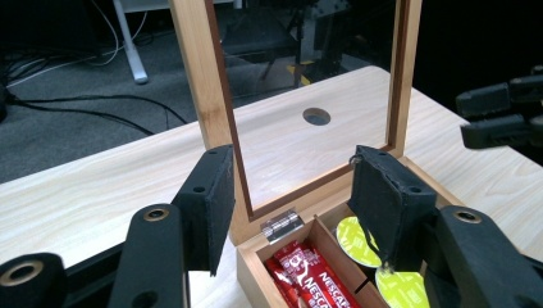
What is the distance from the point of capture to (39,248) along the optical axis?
0.972ft

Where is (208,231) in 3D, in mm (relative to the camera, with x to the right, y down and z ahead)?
(-17, 21, 75)

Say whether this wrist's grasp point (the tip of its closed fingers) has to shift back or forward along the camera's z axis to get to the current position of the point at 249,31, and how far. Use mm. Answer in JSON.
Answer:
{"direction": "forward", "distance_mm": 72}

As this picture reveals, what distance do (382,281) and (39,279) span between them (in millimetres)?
238

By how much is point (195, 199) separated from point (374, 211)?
2.20 inches

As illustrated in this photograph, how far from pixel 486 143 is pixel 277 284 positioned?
0.705 feet

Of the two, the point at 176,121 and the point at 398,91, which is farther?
the point at 176,121

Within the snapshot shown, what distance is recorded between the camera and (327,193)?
0.28 metres

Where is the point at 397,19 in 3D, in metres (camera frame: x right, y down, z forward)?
(0.117, -0.125, 0.257)

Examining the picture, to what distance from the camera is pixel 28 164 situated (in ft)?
3.70

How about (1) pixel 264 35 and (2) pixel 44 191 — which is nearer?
(1) pixel 264 35

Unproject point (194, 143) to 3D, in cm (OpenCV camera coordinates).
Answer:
(-11.8, -1.7, 42.5)

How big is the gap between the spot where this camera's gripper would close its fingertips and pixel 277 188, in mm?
139

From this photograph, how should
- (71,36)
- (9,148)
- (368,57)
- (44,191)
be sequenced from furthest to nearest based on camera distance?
(71,36), (9,148), (44,191), (368,57)

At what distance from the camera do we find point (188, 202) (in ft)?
0.24

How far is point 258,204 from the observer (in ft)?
0.80

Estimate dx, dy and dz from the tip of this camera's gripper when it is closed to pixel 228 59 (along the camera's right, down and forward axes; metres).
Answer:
(-0.038, -0.070, 0.070)

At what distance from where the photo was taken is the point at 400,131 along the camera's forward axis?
315mm

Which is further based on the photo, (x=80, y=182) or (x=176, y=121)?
(x=176, y=121)

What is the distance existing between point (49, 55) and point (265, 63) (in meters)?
2.09

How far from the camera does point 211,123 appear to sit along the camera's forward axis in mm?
191

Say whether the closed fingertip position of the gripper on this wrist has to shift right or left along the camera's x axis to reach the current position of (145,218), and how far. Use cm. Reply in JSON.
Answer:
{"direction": "left", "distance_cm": 4.0}

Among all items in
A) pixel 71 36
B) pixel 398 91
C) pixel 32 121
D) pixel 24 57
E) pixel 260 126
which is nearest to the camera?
pixel 260 126

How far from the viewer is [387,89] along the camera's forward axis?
29.1 centimetres

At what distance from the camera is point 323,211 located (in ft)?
0.89

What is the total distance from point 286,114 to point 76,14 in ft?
5.26

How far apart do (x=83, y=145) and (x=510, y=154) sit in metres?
1.45
